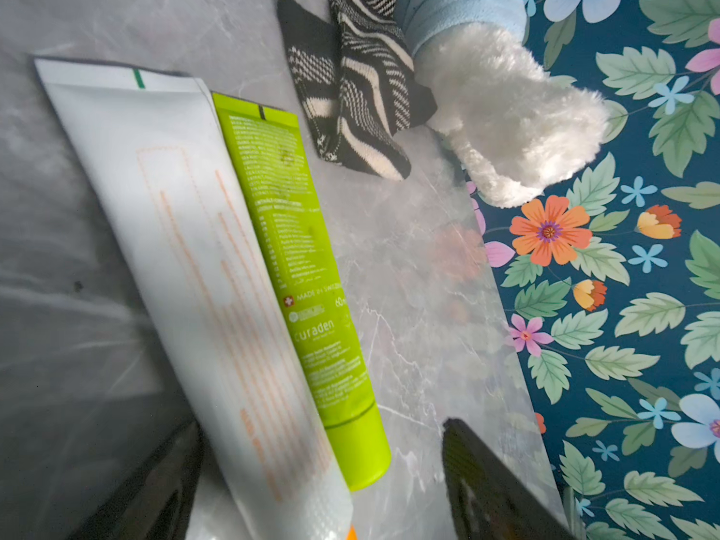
Q: which way in the cam pic up or down so the jaws face the white toothpaste tube @ (202,286)
A: up
Q: Distance the end effector must still advance to draw level with the white toothpaste tube @ (202,286) in cm?
A: 1.5 cm
Q: The white toothpaste tube @ (202,286): left or right of the hand?
A: left
